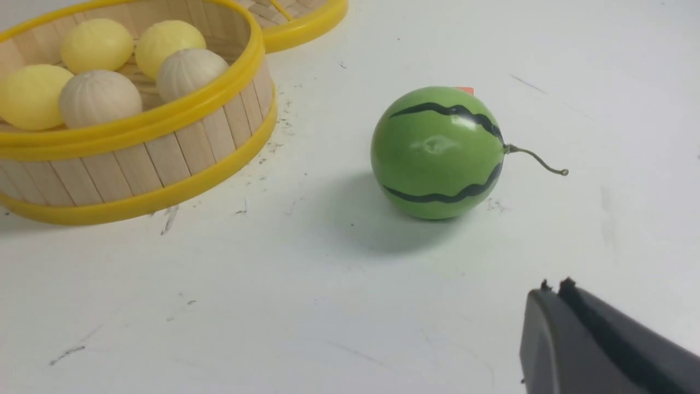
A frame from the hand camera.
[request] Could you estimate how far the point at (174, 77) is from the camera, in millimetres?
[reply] Around 339 millimetres
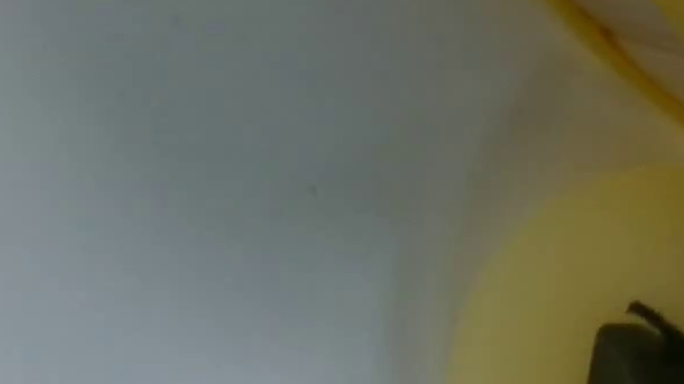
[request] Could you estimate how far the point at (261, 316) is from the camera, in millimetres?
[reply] Around 148 millimetres
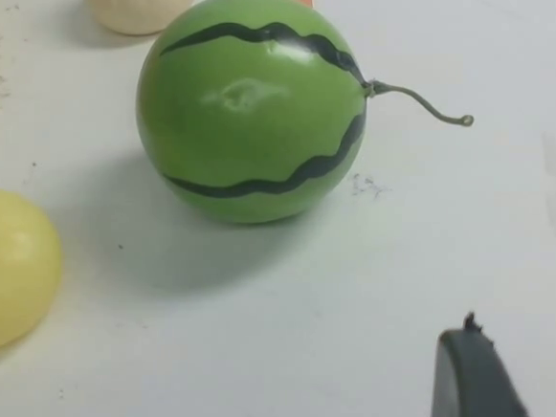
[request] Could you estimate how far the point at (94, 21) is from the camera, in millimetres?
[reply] Around 409 millimetres
